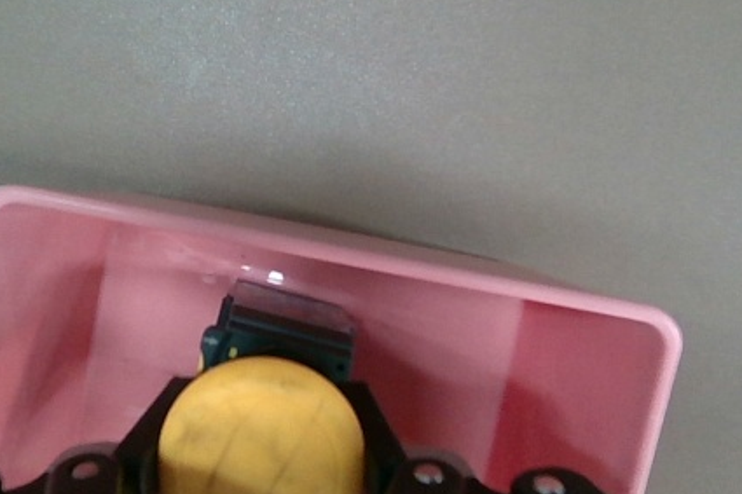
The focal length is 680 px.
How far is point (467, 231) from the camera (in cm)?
20.5
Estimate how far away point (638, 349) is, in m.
0.149
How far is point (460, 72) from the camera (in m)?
0.201
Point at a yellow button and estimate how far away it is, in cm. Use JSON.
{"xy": [262, 442], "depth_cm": 12.5}
